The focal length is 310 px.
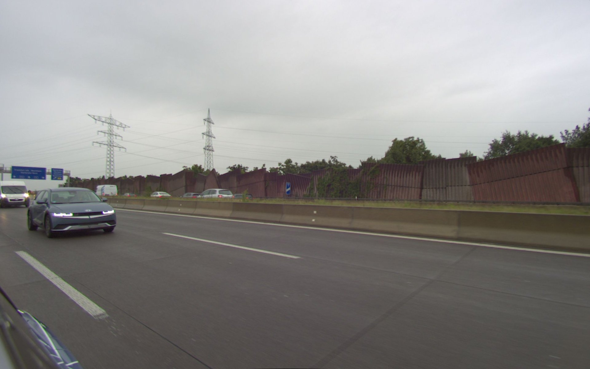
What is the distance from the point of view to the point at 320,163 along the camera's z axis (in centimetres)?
4690

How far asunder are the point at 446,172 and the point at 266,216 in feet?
71.3

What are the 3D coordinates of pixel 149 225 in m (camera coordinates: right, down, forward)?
(-6.02, 1.74, 13.11)

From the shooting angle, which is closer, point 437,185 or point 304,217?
point 304,217

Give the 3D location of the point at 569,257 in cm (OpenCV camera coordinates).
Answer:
(582, 150, 639)

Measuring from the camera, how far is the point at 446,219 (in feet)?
30.0

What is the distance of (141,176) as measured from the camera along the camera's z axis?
73.8 m

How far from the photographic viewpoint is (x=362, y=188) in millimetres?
34078

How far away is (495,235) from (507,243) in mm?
381

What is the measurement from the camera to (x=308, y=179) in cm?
3938

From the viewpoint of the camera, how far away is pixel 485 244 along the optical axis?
7858 mm

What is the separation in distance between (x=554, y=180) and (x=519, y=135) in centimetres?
5133

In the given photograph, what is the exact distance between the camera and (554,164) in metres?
23.7

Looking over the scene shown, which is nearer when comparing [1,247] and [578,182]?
[1,247]

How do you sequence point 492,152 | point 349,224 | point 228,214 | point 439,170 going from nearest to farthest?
point 349,224
point 228,214
point 439,170
point 492,152

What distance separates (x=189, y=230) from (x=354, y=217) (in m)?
6.07

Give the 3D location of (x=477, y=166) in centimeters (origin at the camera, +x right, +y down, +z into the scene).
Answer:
(1653, -147, 2703)

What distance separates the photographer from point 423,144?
40921 mm

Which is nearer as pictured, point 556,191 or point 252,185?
point 556,191

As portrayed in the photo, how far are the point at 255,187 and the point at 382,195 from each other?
65.6ft

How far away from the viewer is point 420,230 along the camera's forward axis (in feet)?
31.0

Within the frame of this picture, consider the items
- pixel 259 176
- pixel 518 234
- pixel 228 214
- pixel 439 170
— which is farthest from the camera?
pixel 259 176

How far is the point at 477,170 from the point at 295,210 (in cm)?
2153
